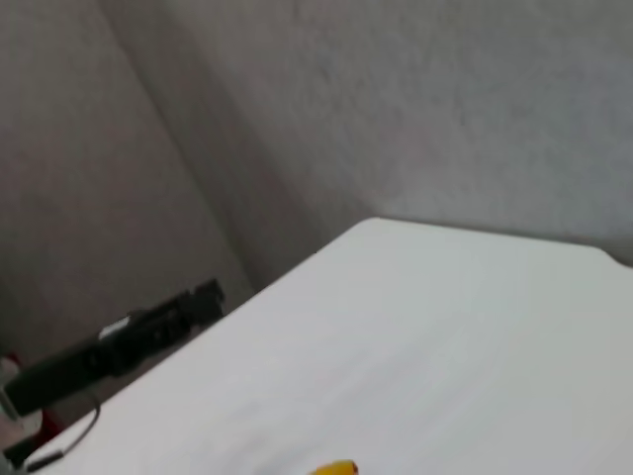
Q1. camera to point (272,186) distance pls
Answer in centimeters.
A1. 120.8 cm.

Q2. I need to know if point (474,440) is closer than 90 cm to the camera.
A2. Yes.

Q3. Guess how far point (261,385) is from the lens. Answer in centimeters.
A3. 67.5 cm.

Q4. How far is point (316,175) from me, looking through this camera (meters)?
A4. 1.035 m.

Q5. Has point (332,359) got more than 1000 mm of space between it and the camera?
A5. No.

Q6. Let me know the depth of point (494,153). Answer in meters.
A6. 0.667 m.

